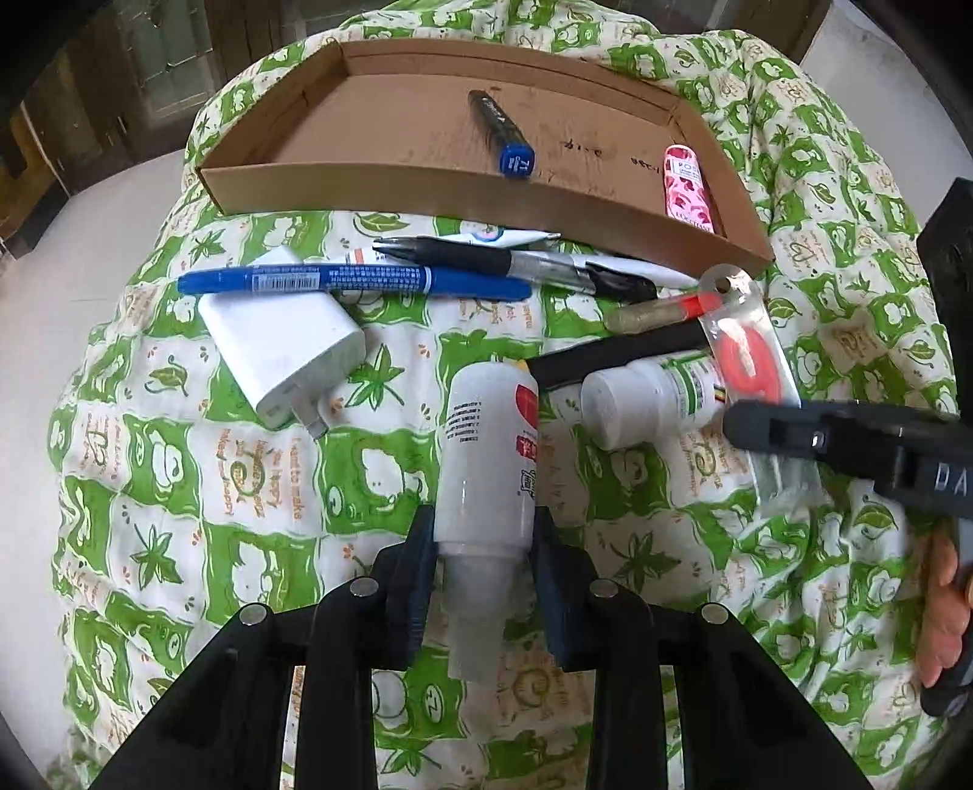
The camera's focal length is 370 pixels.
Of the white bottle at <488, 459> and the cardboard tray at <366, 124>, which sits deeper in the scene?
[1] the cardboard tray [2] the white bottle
[1]
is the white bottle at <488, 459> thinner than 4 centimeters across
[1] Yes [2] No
[1]
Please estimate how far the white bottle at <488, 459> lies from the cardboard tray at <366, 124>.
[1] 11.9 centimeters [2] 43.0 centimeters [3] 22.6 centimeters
[3]
